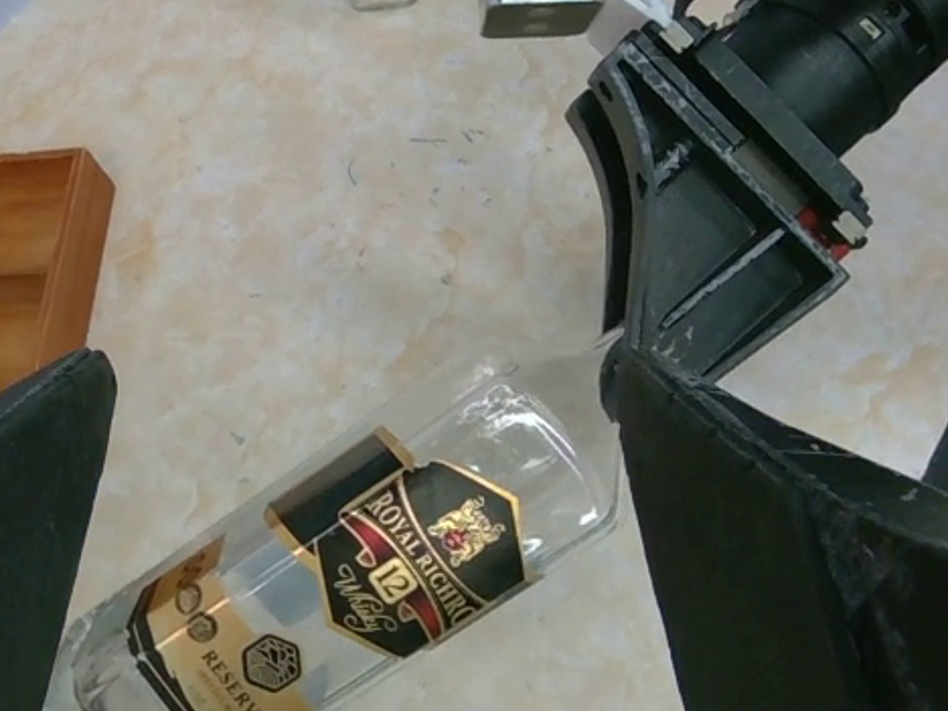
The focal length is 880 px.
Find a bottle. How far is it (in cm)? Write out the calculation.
Location: (391, 541)
Edge pixels: (287, 476), (406, 655)
Apparent size = sqrt((406 - 287)^2 + (655 - 476)^2) = 215 px
Actual size ≈ 6.6 cm
Depth = focal length * actual size / apparent size = 880 * 6.6 / 215 = 27.0 cm
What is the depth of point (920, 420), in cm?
44.4
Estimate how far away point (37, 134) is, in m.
0.649
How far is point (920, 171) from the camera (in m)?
0.507
